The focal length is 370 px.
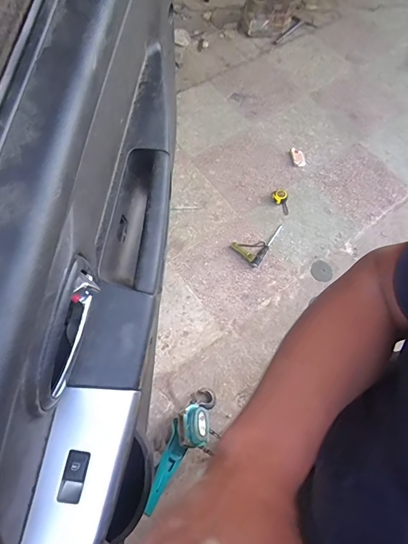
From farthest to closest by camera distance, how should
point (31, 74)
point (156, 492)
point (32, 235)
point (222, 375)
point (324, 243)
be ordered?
point (324, 243) → point (222, 375) → point (156, 492) → point (31, 74) → point (32, 235)

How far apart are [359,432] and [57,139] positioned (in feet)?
1.17

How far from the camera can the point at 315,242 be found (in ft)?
5.35

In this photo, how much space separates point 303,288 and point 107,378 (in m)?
1.27

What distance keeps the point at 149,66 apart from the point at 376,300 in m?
0.41

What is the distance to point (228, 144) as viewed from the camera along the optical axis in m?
1.88

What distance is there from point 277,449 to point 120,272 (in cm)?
28.0

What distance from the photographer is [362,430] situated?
1.083 feet

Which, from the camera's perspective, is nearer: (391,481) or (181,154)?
(391,481)

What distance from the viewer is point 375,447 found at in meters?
0.30

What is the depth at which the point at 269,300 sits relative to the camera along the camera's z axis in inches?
59.98

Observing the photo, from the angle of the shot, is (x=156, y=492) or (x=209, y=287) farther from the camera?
(x=209, y=287)

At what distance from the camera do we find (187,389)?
1.38 metres

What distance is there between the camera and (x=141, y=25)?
0.45m

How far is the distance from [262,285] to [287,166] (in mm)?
638

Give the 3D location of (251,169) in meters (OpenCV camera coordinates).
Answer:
(0.230, -0.489, 1.780)

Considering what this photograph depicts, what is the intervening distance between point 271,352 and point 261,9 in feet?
6.42

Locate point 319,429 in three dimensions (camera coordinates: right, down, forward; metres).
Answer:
(0.090, 0.123, 0.288)

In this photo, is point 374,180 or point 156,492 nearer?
point 156,492

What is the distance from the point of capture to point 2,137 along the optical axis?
283mm

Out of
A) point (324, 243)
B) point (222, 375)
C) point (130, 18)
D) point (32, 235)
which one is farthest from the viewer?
point (324, 243)

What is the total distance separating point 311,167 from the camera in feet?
5.85

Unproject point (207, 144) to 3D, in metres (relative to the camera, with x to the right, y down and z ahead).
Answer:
(0.018, -0.635, 1.861)
